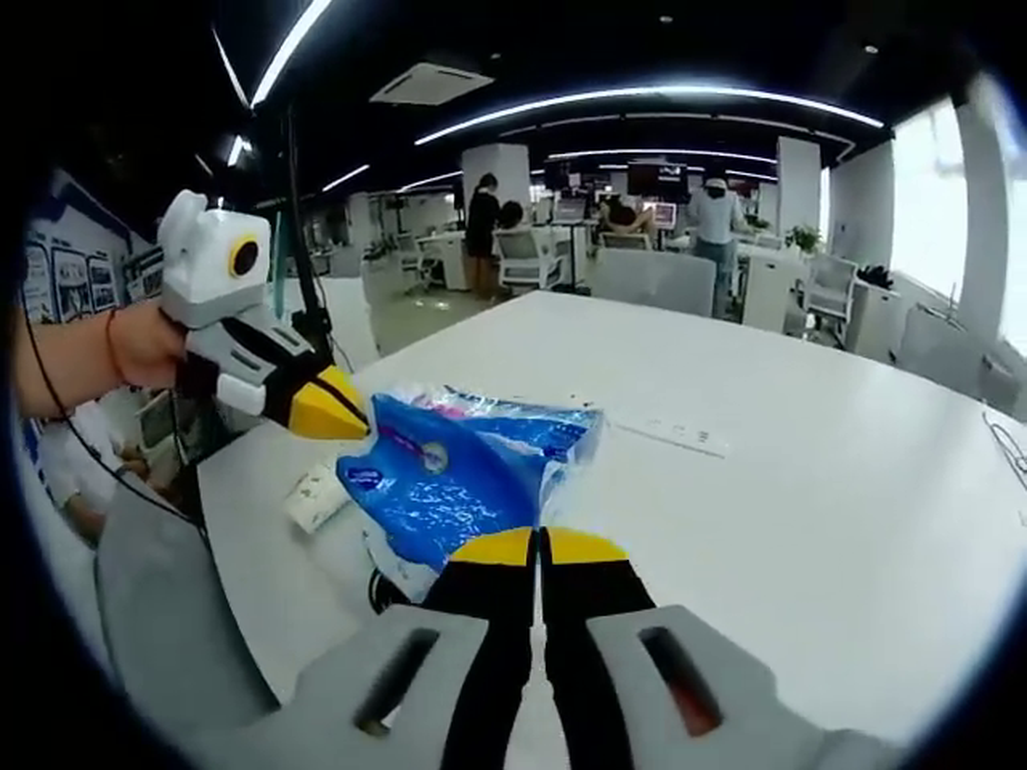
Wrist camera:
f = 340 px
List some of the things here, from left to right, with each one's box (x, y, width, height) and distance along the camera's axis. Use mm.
1. black cable: [367, 568, 44, 46]; 257 mm
2. white office chair: [400, 236, 40, 58]; 4474 mm
3. white office chair: [494, 228, 68, 61]; 2838 mm
4. computer monitor: [552, 197, 35, 28]; 3330 mm
5. white office chair: [591, 249, 125, 69]; 1033 mm
6. white office chair: [600, 233, 52, 17]; 2439 mm
7. white power strip: [608, 414, 121, 45]; 485 mm
8. computer monitor: [627, 162, 60, 39]; 2667 mm
9. computer monitor: [643, 202, 34, 29]; 2842 mm

